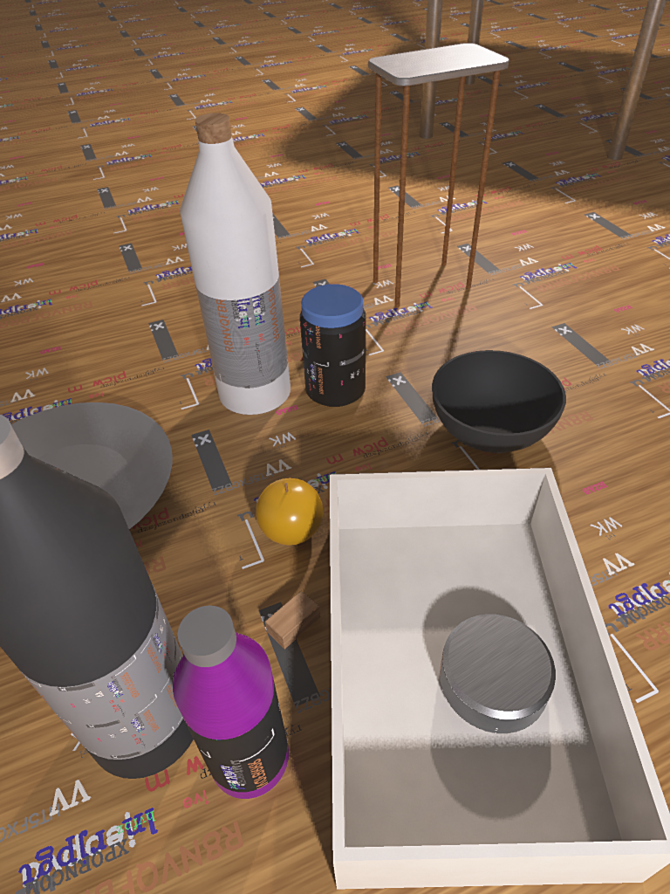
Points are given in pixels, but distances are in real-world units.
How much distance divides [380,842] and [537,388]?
1.573ft

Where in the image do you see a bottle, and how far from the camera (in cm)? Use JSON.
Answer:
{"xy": [230, 704], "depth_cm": 36.3}

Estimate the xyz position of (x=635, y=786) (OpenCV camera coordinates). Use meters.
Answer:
(0.192, 0.217, 0.408)

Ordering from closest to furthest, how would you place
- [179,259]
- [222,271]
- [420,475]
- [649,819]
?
[649,819] < [420,475] < [222,271] < [179,259]

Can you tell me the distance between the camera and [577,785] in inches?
17.99

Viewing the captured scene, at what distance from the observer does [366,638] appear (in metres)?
0.542

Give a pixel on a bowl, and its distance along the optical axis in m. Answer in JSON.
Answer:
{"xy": [497, 400], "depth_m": 0.742}

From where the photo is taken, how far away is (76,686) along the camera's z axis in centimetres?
36.3

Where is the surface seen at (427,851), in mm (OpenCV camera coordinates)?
(53, 234, 369)

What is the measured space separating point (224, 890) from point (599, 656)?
0.991 ft

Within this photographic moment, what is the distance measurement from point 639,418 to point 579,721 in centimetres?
37.5

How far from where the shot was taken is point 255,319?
66.2 centimetres

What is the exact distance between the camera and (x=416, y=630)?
1.791ft

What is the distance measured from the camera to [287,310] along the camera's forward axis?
2.965 ft

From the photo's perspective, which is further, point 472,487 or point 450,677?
point 472,487

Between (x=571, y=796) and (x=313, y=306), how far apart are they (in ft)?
1.621

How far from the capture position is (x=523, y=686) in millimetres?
473

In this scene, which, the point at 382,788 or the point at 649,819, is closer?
the point at 649,819

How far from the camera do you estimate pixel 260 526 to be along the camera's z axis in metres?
0.596
